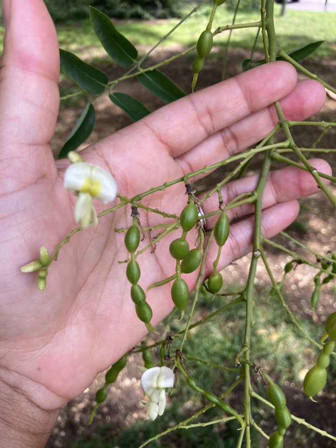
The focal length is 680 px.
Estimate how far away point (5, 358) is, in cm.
33.5
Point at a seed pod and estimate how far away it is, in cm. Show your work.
Pixel: (180, 294)
Endpoints: (178, 278), (181, 310)
Size in pixels = sqrt((181 - 178)^2 + (310 - 278)^2) = 32 px
Real size ≈ 1.4 cm
Depth = focal length * real size / size in pixels = 680 * 1.4 / 32 = 29.7 cm
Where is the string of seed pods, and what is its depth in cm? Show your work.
Pixel: (136, 272)
Endpoints: (132, 207), (148, 330)
Size in pixels = sqrt((148 - 132)^2 + (330 - 207)^2) = 124 px
Real size ≈ 5.1 cm
Depth = focal length * real size / size in pixels = 680 * 5.1 / 124 = 28.0 cm
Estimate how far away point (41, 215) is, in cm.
31.0
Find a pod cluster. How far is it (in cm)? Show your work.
Pixel: (184, 255)
Endpoints: (182, 314), (190, 195)
Size in pixels = sqrt((190 - 182)^2 + (314 - 195)^2) = 119 px
Real size ≈ 4.9 cm
Depth = focal length * real size / size in pixels = 680 * 4.9 / 119 = 28.0 cm
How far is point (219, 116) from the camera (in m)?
0.376
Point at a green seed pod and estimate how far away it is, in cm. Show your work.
Pixel: (222, 229)
Endpoints: (220, 246), (224, 211)
Size in pixels = sqrt((224 - 220)^2 + (246 - 211)^2) = 35 px
Real size ≈ 1.5 cm
Depth = focal length * real size / size in pixels = 680 * 1.5 / 35 = 29.1 cm
